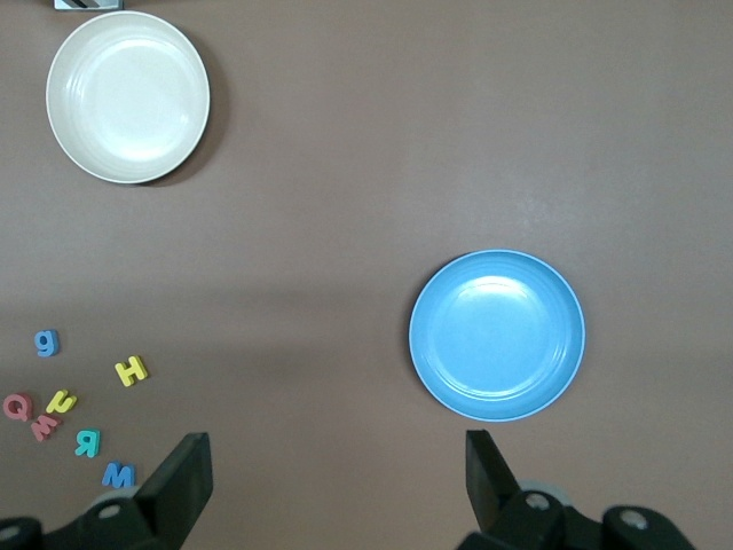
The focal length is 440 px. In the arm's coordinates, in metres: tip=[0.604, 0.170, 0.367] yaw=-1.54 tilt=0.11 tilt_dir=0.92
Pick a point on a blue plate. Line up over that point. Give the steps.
Blue plate: pixel (498, 334)
Spot straight below the gripper: (384, 313)
Offset right in the image ~ 0.133 m
Offset up in the image ~ -0.025 m
Image right, in the arm's axes = (cos(yaw), sin(yaw)) = (cos(-1.54), sin(-1.54)) = (0.031, -1.000)
Image up, in the arm's axes = (-sin(yaw), cos(yaw)) = (1.000, 0.031)
Move = offset right * image right + offset up * image up = 0.133 * (0.031, -1.000) + (-0.025) * (1.000, 0.031) = (-0.021, -0.134) m
Target = tip + move = (0.604, 0.170) + (-0.021, -0.134) = (0.583, 0.036) m
Distance to move = sqrt((-0.021)**2 + (-0.134)**2) = 0.136 m
Lined up before moving (within 0.02 m)? 0.136 >= 0.02, so no
